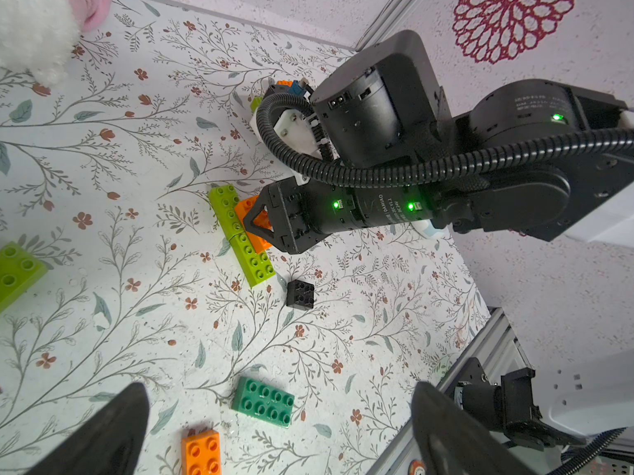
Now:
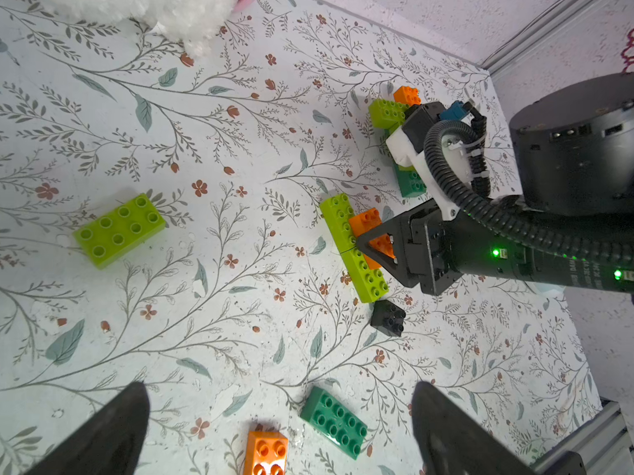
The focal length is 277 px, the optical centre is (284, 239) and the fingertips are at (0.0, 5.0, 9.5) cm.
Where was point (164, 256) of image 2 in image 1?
[54, 299]
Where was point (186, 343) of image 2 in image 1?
[97, 378]
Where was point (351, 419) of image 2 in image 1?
[277, 394]
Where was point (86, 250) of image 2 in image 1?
out of view
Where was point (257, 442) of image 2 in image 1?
[188, 446]
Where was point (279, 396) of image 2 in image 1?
[207, 397]
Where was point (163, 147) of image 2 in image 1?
[30, 187]
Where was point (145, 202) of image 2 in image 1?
[16, 251]
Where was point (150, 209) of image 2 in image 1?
[23, 256]
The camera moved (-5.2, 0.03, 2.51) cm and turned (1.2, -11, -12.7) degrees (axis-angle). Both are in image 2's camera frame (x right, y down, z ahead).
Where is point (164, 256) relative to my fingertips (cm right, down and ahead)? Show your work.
Same point in image 1: (54, 299)
Lens distortion: small
With the camera's turn undone = (54, 299) rotated by (-1.2, 11, 12.7) degrees = (125, 257)
Parallax in x = 125 - 164 = -39 px
Pixels from centre = 125 - 284 = -159 px
Depth = (focal length * move right - pixels from centre * move ahead) / parallax = (277 * (-5.2) - (-159) * 2.51) / (-39) = (-1440.4 - (-399.09)) / (-39) = -1041.31 / (-39) = 26.7 cm
Right of the camera: about -11.5 cm
Down from the camera: about 1.5 cm
From the fingertips = (right, down, depth) - fingertips = (-11.5, 1.5, 26.7) - (0.0, 5.0, 9.5) = (-11.5, -3.5, 17.2) cm
Between the fingers? no
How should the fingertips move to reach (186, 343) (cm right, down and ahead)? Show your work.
Same point in image 1: (97, 378)
Lens distortion: small
With the camera's turn undone = (97, 378) rotated by (-1.2, 11, 12.7) degrees = (142, 335)
Parallax in x = 142 - 186 = -44 px
Pixels from centre = 142 - 284 = -142 px
Depth = (focal length * move right - pixels from centre * move ahead) / parallax = (277 * (-5.2) - (-142) * 2.51) / (-44) = (-1440.4 - (-356.42)) / (-44) = -1083.98 / (-44) = 24.6 cm
Right of the camera: about -8.6 cm
Down from the camera: about 8.6 cm
From the fingertips = (right, down, depth) - fingertips = (-8.6, 8.6, 24.6) - (0.0, 5.0, 9.5) = (-8.6, 3.6, 15.1) cm
Between the fingers? no
